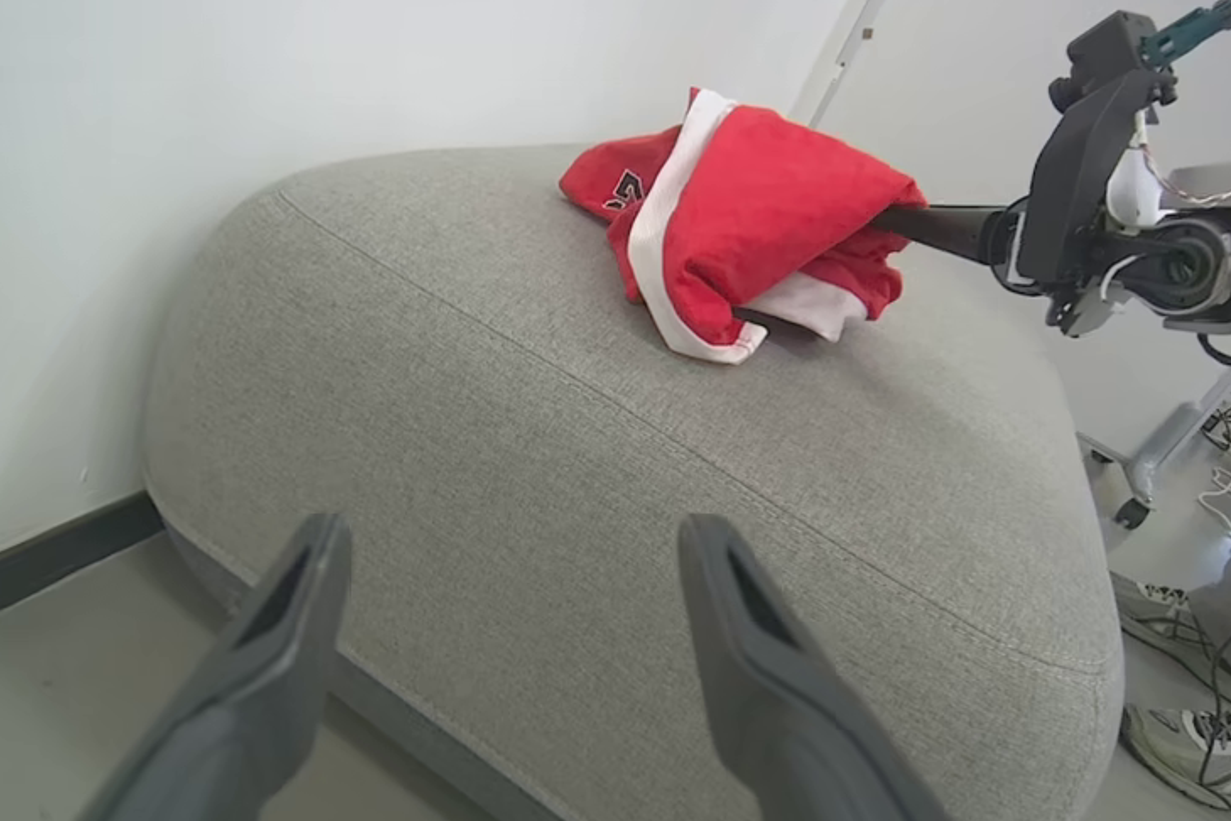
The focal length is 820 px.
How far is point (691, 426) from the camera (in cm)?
39.0
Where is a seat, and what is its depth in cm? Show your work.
Pixel: (527, 458)
Opposite edges: (247, 199), (1087, 808)
Size in the image = sqrt((1087 - 247)**2 + (808 - 199)**2) = 1038 px
Real size ~ 52.8 cm
Distance from the camera = focal length * real size / size in the image = 820 * 52.8 / 1038 = 41.7 cm
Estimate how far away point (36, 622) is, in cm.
54.6
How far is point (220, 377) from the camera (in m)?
0.456
